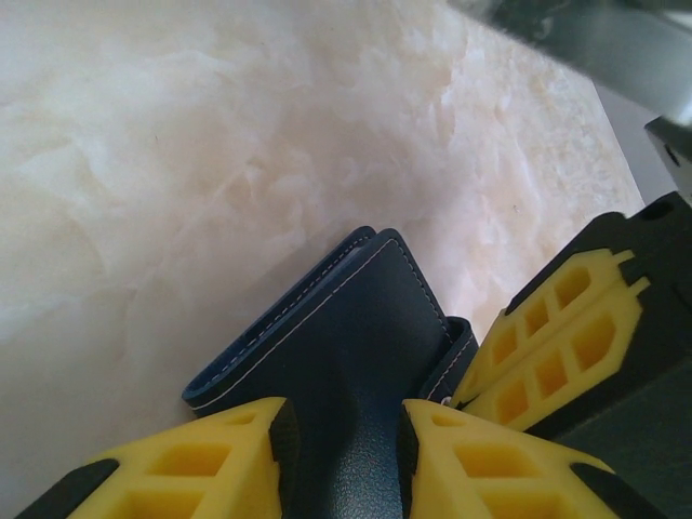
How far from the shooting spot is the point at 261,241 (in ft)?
0.378

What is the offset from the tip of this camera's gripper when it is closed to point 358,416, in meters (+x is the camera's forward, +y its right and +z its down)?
(0.012, 0.004, 0.004)

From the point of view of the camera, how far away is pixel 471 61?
23.4 cm

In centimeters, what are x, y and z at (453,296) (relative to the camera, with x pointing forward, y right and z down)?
(16.9, 4.5, 1.3)

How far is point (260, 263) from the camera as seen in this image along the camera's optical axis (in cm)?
11.3

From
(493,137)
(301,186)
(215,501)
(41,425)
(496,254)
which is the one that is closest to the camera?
(215,501)

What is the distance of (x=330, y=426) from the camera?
10.1 cm

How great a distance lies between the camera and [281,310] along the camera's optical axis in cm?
11.0

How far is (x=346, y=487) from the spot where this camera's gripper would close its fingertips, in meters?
0.020

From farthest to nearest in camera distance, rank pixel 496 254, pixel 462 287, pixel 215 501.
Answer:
1. pixel 496 254
2. pixel 462 287
3. pixel 215 501

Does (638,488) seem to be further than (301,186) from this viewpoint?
No

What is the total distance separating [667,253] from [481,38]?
0.219 meters

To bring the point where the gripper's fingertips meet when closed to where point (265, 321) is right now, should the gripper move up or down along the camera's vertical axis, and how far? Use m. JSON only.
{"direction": "up", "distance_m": 0.020}

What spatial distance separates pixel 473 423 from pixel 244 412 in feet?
0.141

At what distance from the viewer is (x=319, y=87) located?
0.145 meters

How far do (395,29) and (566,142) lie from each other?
188mm

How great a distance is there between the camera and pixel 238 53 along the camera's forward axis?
0.125 m

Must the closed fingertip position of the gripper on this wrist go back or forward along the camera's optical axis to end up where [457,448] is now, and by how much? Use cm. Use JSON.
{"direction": "back", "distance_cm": 2.5}

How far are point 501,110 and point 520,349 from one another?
7.31 inches

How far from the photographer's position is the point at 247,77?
12.5cm

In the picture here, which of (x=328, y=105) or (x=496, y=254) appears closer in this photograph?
(x=328, y=105)

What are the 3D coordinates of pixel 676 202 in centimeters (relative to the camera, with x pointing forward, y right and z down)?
(8.8, 7.1, -1.3)

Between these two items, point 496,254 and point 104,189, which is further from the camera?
point 496,254

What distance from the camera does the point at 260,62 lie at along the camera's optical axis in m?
0.130

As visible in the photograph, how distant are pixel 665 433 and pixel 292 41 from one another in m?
0.143

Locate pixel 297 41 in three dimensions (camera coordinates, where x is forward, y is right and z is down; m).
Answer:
(0.143, -0.014, -0.075)

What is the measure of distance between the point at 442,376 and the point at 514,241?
0.118 m
